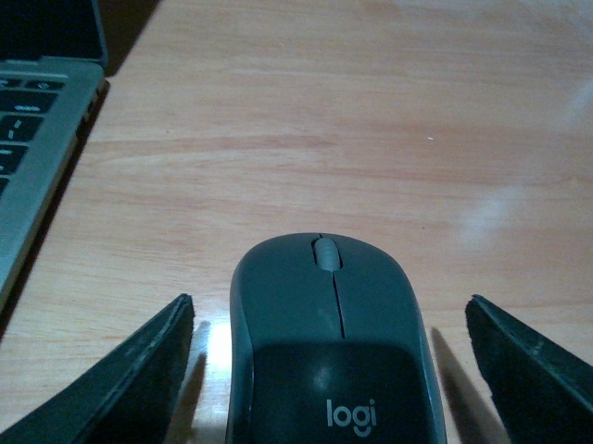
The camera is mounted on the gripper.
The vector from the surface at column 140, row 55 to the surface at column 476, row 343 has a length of 0.24 m.
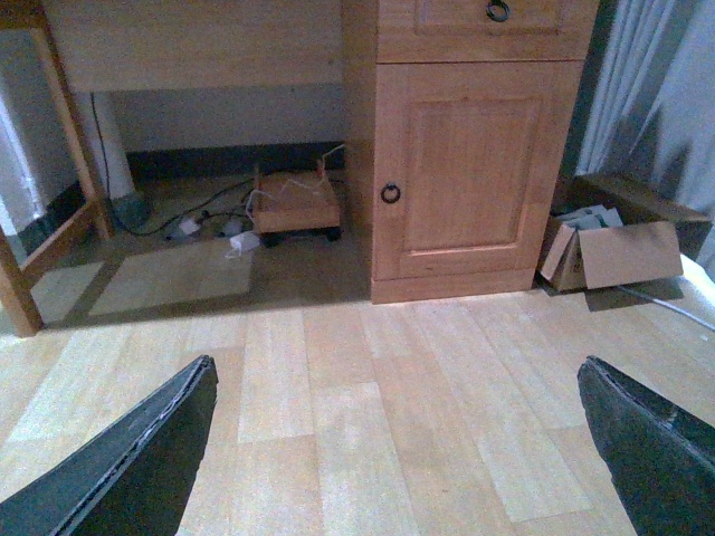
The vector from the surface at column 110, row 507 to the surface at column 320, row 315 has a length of 0.96 m.
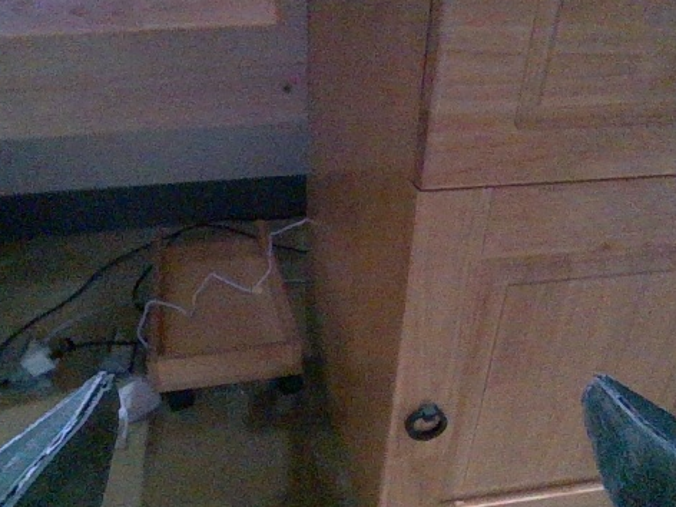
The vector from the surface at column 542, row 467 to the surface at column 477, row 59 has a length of 0.45 m.
